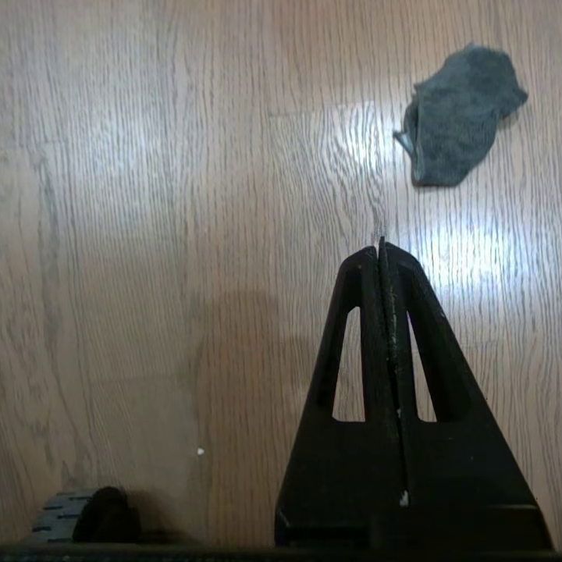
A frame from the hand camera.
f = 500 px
how long the grey cloth near (470, 94) is? Answer in centimeters.
Answer: close to 16.2 centimetres
How far do you reckon the ribbed black wheel near (88, 516) is from the grey cloth near (470, 94)? Answer in centimeters.
Answer: About 59.7 centimetres, straight-line.
Estimate the grey cloth near (470, 94)'s real width, not how big it looks in the image. Answer in centimeters.
Answer: It's about 10.8 centimetres across.
Looking at this photo, what's the depth of the grey cloth near (470, 94)? Answer in centimeters.
Answer: Estimated at 53.2 centimetres.
I want to know how far the ribbed black wheel is from the camera. Answer in centimeters.
Answer: 51.6 centimetres from the camera.
